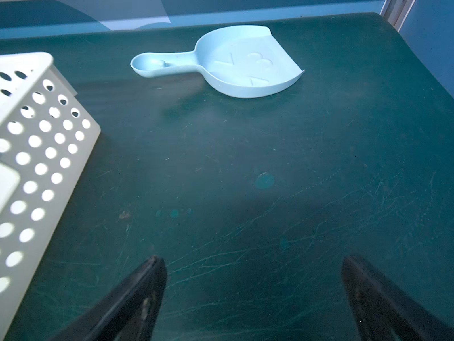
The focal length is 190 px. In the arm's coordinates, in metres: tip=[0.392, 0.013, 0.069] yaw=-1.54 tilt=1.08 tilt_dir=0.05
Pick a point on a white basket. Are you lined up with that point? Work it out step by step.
White basket: pixel (39, 131)
Where the gripper would land if lowered straight down: (253, 284)
Offset right in the image: about -0.165 m
Offset up in the image: about 0.088 m
Image right, in the arm's axes = (cos(yaw), sin(yaw)) = (cos(-1.54), sin(-1.54)) = (0.031, -1.000)
Image up, in the arm's axes = (-sin(yaw), cos(yaw)) = (1.000, 0.031)
Move = offset right * image right + offset up * image up = -0.165 * (0.031, -1.000) + 0.088 * (1.000, 0.031) = (0.083, 0.168) m
New position = tip + move = (0.392, 0.013) + (0.083, 0.168) = (0.475, 0.181) m
Distance to move = sqrt(0.083^2 + 0.168^2) = 0.187 m
Lined up (within 0.02 m)? 0.187 >= 0.02, so no
